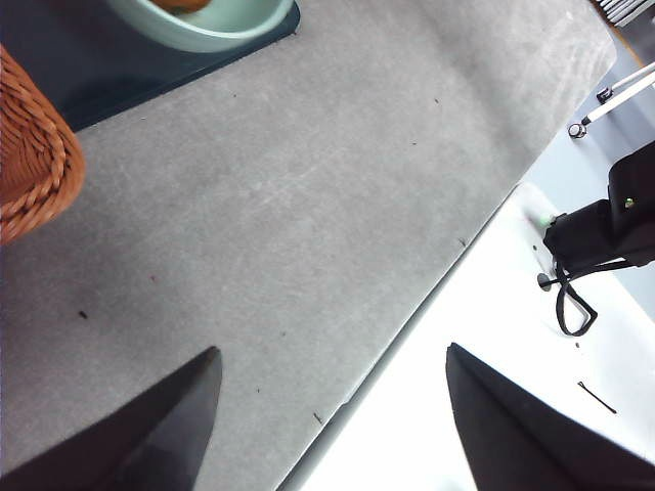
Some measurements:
1. From the camera's point of view, is point x=61, y=27 more than 20 centimetres away?
yes
2. From the camera's point of view, is point x=192, y=307 more than 50 centimetres away?
no
3. From the camera's point of view, is point x=181, y=213 more than 41 centimetres away?
no
